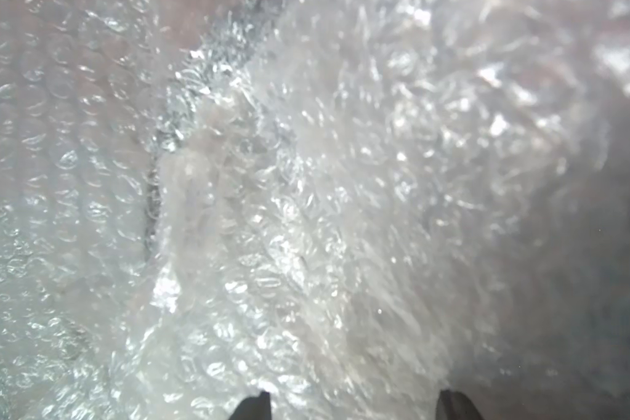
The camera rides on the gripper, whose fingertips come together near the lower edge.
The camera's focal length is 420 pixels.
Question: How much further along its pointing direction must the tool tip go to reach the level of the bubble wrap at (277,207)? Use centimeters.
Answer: 4.5 centimeters

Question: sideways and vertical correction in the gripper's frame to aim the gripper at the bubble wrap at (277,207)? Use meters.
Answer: Left 0.022 meters and up 0.026 meters

